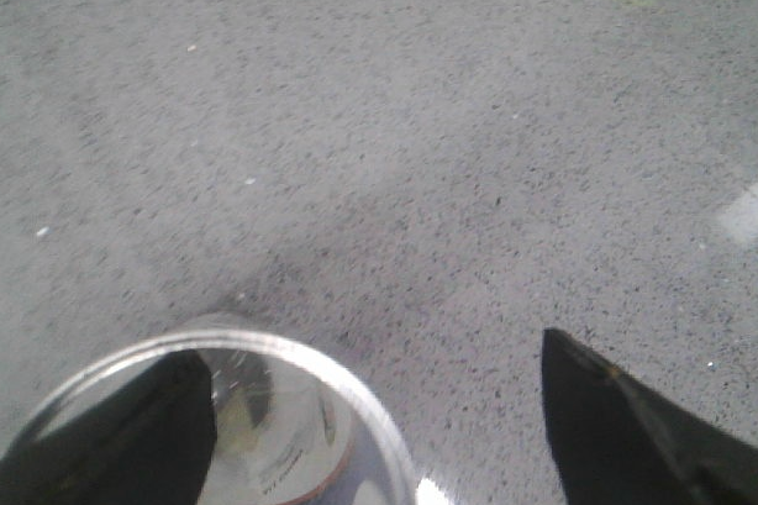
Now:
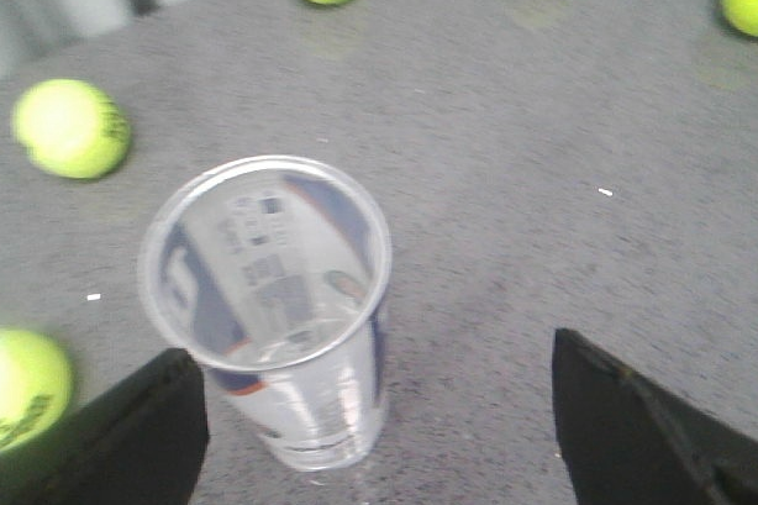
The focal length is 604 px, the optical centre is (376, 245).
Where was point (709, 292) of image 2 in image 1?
[615, 221]
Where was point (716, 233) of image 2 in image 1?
[622, 159]
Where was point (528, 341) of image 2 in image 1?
[435, 283]
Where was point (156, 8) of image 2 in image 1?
out of view
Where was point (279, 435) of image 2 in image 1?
hidden
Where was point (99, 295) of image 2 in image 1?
out of view
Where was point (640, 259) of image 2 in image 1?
[548, 189]
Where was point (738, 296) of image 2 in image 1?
[643, 225]
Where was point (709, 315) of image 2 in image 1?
[615, 246]
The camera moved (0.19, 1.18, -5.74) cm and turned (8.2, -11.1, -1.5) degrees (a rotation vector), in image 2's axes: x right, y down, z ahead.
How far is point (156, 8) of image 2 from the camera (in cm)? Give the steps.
In image 1: out of view, so can't triangulate
Estimated depth: about 54.3 cm
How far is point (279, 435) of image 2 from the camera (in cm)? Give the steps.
In image 1: hidden, so can't triangulate
Estimated depth: about 24.9 cm
